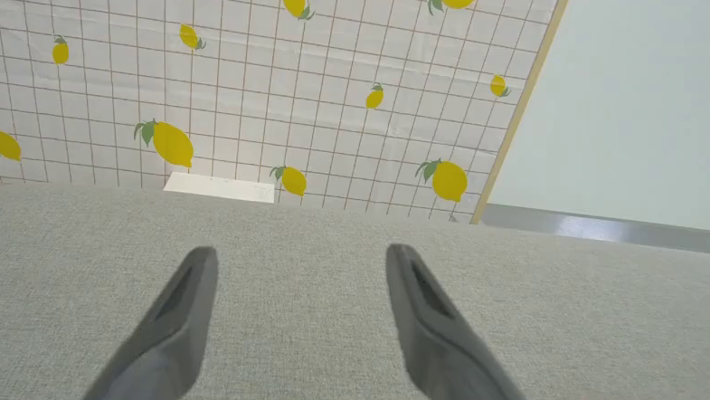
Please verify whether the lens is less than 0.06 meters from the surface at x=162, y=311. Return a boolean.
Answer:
false
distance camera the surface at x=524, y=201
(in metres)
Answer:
1.265
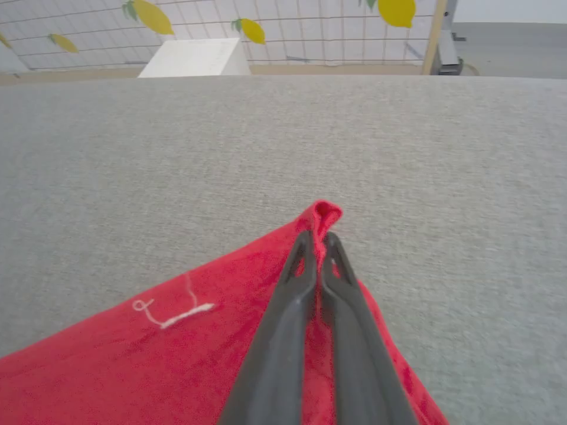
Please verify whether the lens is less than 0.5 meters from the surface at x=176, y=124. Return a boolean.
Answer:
true
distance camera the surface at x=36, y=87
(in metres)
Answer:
0.347
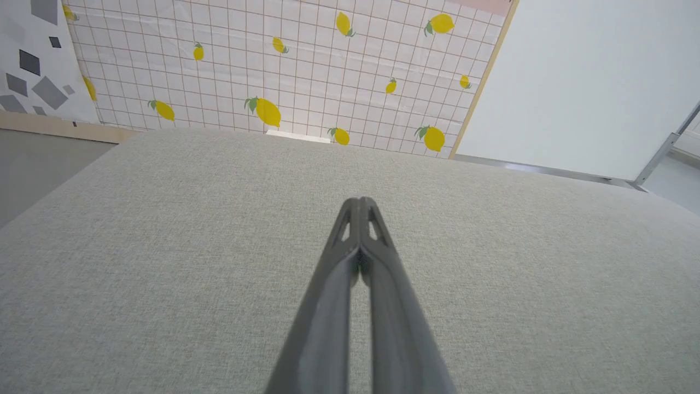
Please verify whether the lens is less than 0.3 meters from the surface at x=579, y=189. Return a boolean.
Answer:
false
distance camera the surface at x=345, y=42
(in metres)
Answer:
0.779
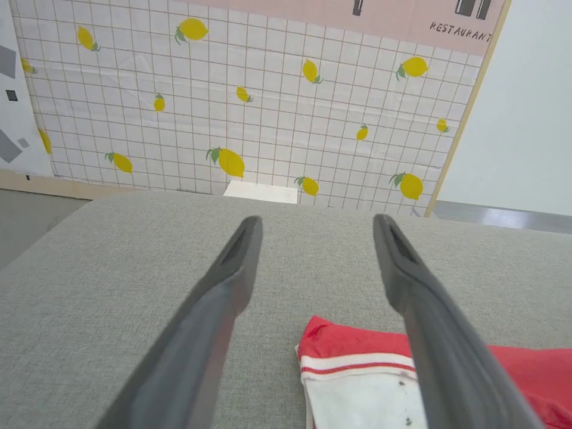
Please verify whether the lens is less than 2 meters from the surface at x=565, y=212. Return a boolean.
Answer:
true
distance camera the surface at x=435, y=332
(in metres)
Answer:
0.064
